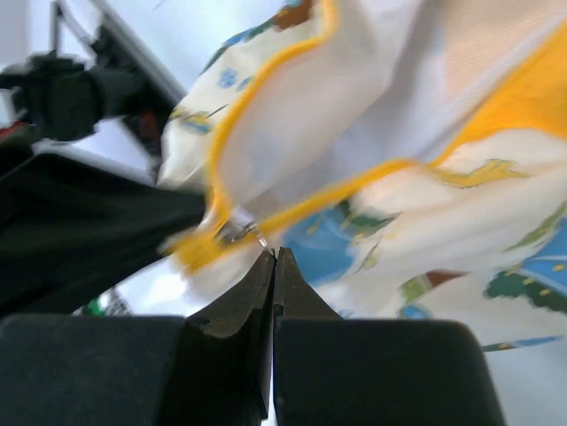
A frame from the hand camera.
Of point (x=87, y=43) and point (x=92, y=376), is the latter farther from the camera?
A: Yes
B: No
B
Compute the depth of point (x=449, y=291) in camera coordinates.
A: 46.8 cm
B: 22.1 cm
B
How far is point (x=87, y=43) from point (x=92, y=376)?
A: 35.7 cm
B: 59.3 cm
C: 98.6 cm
B
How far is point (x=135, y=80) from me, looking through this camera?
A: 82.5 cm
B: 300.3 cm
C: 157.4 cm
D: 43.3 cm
D
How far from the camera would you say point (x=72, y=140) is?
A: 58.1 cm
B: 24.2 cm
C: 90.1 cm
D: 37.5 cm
D
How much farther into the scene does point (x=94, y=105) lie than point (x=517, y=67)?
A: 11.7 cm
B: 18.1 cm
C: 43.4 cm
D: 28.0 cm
B
